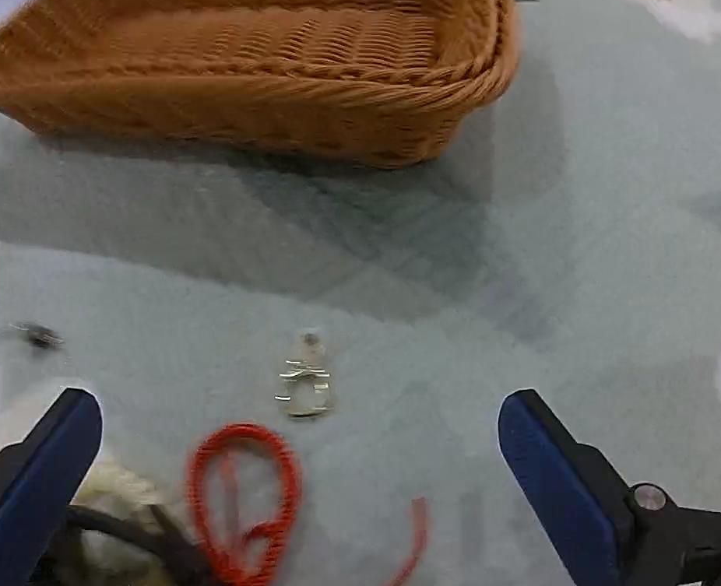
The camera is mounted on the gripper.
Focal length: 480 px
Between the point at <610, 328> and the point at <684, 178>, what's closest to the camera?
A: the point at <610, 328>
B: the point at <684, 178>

A

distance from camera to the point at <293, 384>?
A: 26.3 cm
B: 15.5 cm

B

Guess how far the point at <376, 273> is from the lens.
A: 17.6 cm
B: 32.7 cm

A

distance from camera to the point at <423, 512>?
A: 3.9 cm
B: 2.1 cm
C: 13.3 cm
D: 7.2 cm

C

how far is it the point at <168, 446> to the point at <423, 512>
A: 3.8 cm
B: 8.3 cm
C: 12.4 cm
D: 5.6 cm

B

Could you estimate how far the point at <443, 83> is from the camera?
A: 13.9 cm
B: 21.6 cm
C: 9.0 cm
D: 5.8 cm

A

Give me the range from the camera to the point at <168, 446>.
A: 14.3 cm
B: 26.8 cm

A

